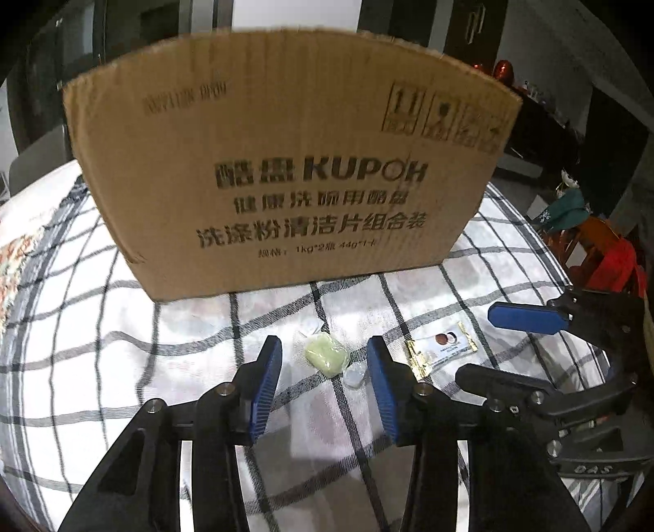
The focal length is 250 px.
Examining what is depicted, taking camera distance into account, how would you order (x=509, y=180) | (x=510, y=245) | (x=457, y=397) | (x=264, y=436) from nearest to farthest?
(x=264, y=436) < (x=457, y=397) < (x=510, y=245) < (x=509, y=180)

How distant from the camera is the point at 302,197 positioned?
0.372 ft

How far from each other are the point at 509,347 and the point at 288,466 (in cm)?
18.1

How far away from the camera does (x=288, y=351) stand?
5.67 inches

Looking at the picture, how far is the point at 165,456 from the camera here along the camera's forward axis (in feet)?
0.169

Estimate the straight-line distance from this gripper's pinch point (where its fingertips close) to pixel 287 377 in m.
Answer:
0.030

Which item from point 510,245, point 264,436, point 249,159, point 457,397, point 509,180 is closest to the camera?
point 249,159

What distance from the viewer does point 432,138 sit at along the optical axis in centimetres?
9.9

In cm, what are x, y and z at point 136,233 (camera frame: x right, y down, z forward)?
(-9.4, -2.3, 9.9)

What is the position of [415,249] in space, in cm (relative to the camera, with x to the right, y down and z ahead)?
(6.5, -2.1, 17.0)

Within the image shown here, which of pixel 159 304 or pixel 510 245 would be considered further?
pixel 510 245

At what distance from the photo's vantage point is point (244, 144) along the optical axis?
0.277 ft

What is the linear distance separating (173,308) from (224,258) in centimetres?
6.0

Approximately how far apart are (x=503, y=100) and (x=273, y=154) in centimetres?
12.4

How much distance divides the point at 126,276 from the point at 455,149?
24.7 cm

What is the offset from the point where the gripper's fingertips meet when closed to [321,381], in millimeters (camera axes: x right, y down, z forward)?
(-1, 24, 5)

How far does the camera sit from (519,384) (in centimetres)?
8.2

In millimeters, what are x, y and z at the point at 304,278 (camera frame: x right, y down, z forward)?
(-13, 0, 167)

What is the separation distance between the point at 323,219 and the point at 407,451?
0.137 meters

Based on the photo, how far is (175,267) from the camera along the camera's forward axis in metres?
0.126

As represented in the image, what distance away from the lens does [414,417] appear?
6.9cm

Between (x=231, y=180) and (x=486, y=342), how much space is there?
7.76 inches

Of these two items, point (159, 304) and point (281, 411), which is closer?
point (281, 411)

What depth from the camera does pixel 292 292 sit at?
17.0cm

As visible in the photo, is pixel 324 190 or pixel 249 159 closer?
pixel 249 159

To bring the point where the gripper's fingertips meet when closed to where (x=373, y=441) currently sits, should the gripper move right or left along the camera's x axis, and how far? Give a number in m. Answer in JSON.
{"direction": "right", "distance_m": 0.028}

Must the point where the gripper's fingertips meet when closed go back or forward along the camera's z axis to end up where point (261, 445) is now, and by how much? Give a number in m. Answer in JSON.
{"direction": "back", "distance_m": 0.022}
